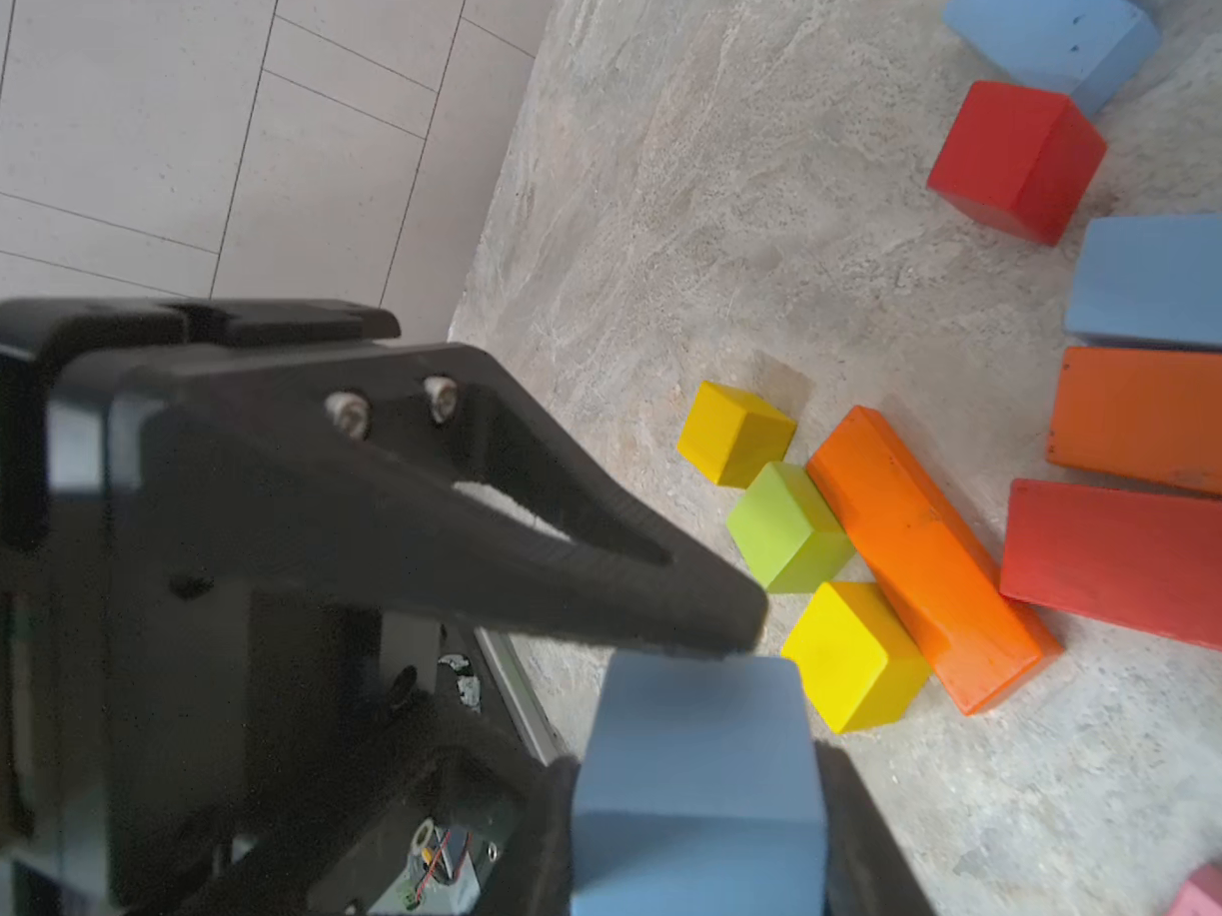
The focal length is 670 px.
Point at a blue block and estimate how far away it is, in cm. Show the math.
Pixel: (696, 862)
Edges: (574, 806), (823, 806)
Apparent span = 823 - 574 = 249 px
Actual span ~ 2.8 cm
Distance from the camera = focal length * actual span / apparent span = 670 * 2.8 / 249 = 7.5 cm
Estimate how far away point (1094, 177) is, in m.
0.195
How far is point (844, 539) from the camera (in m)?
0.226
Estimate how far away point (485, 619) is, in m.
0.090
